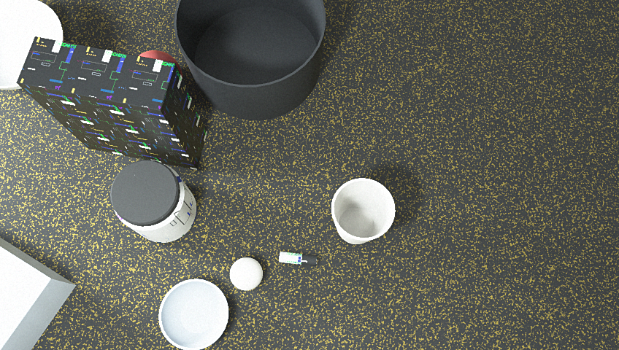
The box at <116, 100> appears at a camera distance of 23 inches.
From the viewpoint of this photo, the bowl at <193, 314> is 28 inches away.
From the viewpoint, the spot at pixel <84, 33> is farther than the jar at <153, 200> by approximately 7 inches.
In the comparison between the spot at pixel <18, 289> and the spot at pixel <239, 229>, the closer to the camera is the spot at pixel <18, 289>.
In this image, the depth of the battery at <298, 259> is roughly 29 inches.
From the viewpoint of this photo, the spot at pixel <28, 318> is 26 inches away.
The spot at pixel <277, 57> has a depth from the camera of 33 inches.
